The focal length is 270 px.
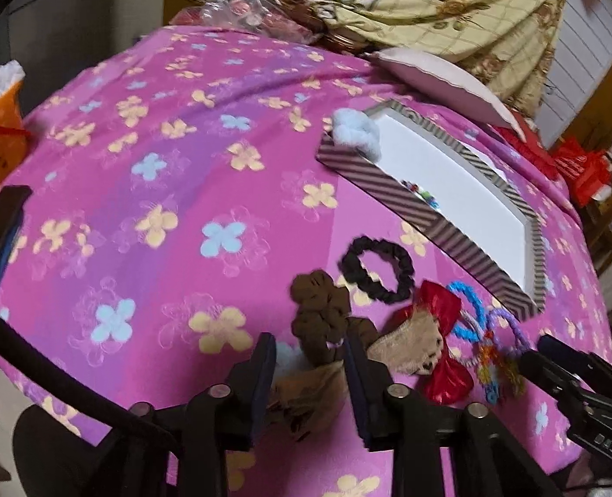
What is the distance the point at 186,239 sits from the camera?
8.21 inches

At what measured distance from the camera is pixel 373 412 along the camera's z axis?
6.7 cm

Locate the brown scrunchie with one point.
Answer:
(317,312)

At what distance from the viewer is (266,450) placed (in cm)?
13.9

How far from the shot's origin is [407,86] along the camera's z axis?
1.781 feet

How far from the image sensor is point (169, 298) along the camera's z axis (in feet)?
0.590

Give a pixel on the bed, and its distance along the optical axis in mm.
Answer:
(136,196), 219 mm

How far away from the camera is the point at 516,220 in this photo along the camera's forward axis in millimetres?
369

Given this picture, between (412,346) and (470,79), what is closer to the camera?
(412,346)

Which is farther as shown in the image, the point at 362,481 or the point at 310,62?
the point at 310,62

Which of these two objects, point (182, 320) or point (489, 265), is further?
point (489, 265)

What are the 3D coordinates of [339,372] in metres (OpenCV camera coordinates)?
(0.021, 0.075, 0.150)

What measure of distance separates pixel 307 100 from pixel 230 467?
43.5 centimetres

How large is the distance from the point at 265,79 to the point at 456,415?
44.9 centimetres

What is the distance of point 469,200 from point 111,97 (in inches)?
23.59

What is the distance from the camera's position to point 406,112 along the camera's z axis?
0.398m

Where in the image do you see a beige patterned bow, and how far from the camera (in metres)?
(405,345), 0.161 metres

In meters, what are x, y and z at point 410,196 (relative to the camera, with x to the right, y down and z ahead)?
(0.105, -0.054, 0.256)

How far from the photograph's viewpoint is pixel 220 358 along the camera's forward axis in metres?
0.167

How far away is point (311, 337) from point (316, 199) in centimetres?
14.3
